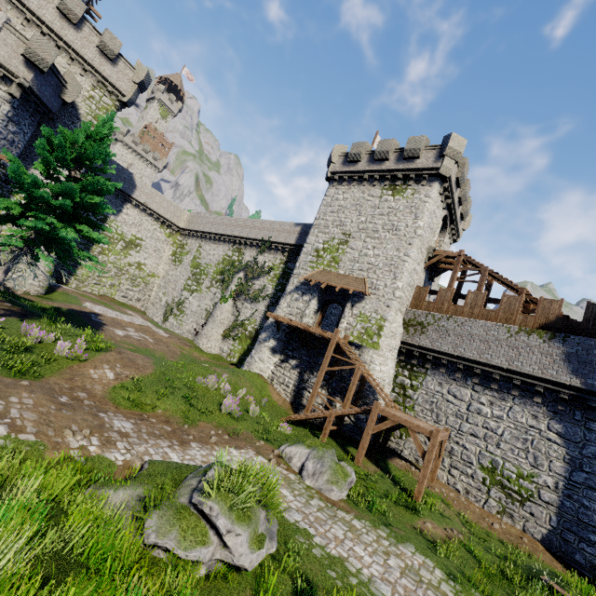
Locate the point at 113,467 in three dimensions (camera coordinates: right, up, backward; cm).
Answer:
(-479, -438, -772)

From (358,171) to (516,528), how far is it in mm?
25713

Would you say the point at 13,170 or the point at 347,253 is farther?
the point at 347,253

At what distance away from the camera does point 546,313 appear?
1709 centimetres

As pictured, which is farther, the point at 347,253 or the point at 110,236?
the point at 110,236

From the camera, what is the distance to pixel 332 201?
27125 millimetres

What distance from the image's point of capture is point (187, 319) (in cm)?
3669

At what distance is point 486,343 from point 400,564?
1362cm

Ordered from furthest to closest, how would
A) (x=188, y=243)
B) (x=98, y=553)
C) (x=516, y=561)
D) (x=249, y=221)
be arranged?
(x=188, y=243) → (x=249, y=221) → (x=516, y=561) → (x=98, y=553)

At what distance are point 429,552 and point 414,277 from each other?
17.1m

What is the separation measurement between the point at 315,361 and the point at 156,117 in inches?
3116

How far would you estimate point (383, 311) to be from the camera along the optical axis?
2117 centimetres

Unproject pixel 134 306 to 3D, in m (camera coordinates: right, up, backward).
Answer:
(-22.09, -1.20, -40.28)

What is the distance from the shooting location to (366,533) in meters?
9.53

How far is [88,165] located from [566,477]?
1091 inches

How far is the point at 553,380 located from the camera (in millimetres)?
15219

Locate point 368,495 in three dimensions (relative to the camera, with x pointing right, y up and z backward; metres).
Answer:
(2.95, -8.30, -12.49)

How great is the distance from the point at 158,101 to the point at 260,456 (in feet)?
288

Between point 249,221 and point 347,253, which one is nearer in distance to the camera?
point 347,253

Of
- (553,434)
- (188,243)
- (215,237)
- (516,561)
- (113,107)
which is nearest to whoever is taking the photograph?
(516,561)

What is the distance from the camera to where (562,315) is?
16875mm

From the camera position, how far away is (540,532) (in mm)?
13906

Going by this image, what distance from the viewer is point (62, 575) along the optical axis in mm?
3994
